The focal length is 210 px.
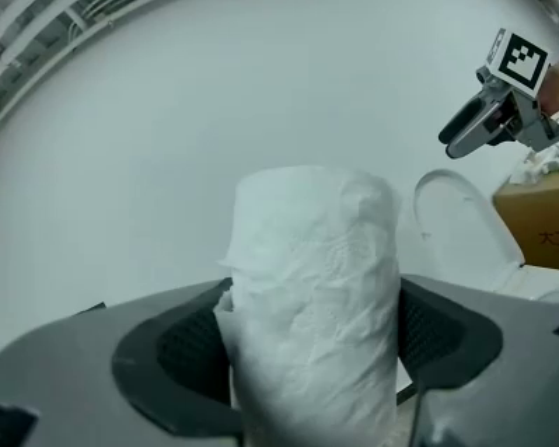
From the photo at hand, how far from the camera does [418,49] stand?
0.760 metres

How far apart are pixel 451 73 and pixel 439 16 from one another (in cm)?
53.6

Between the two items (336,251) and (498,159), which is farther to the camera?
(498,159)

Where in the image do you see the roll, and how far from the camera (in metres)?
(313, 322), 0.068 metres

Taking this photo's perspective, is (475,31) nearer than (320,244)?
No

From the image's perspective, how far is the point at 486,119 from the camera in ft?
0.554

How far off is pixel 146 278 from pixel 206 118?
72.2 centimetres

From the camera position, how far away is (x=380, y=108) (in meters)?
0.789

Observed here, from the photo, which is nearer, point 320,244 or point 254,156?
point 320,244

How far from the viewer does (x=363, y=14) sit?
0.764 meters

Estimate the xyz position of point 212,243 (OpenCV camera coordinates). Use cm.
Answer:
(-26.2, 8.0, 83.5)

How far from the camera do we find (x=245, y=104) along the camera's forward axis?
812 mm

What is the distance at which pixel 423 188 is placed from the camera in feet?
2.294

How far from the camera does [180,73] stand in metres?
0.817

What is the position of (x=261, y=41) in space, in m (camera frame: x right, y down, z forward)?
(-0.115, -0.873, 0.797)

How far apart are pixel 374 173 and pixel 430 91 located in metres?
0.578

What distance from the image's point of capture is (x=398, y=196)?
797 millimetres

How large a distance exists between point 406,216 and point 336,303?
2.673 ft
